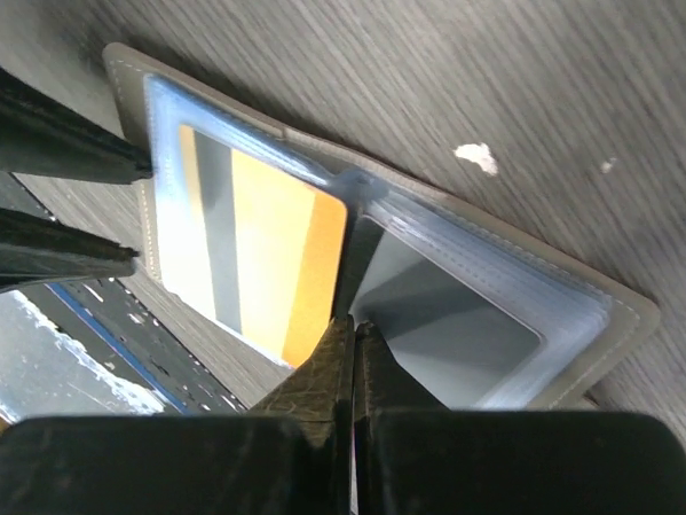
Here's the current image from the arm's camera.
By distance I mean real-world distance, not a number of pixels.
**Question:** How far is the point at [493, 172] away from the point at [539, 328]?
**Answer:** 0.041 m

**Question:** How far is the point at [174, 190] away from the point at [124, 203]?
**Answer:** 0.053 m

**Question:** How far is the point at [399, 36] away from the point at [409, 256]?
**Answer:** 0.052 m

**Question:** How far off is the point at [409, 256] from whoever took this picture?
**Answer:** 0.128 m

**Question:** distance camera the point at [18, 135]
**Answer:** 0.138 m

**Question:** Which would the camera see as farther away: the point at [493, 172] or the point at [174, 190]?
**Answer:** the point at [174, 190]

